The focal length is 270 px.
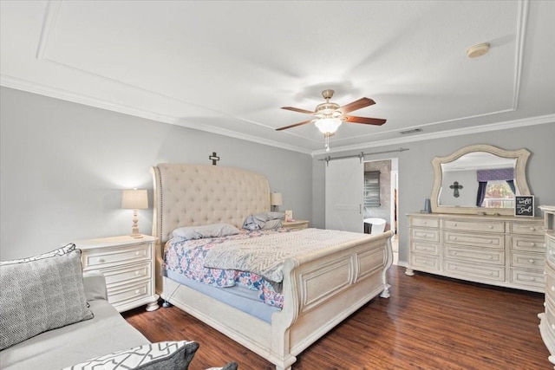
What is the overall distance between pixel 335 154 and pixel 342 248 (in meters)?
3.86

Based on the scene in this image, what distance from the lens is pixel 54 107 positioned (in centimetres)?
287

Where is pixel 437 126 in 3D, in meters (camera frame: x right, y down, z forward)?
(2.53, -0.93, 4.23)

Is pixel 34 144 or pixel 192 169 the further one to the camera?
pixel 192 169

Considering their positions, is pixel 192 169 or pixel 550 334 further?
pixel 192 169

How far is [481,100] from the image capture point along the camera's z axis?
3.13m

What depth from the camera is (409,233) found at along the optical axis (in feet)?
15.2

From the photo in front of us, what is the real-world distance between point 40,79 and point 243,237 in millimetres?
2657

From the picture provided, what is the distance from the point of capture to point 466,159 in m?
4.45

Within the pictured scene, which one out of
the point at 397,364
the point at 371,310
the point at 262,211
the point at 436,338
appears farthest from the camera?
the point at 262,211

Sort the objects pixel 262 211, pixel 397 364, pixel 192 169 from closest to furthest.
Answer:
pixel 397 364 < pixel 192 169 < pixel 262 211

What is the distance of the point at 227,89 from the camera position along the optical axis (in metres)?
2.85

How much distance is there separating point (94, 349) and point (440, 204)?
16.6 ft

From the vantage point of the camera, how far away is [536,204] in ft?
12.7

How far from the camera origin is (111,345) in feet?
4.20

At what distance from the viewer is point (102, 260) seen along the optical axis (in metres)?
2.73

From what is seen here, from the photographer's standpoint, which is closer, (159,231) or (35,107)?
(35,107)

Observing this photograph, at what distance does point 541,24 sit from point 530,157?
9.82 feet

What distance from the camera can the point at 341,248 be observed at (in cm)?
253

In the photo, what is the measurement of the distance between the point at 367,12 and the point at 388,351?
2595 millimetres

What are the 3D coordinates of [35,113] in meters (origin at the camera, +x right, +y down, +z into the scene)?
(-2.49, -0.74, 2.75)

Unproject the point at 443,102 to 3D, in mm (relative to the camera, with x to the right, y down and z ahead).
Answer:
(2003, -994, 3230)

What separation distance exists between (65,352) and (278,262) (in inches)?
51.7
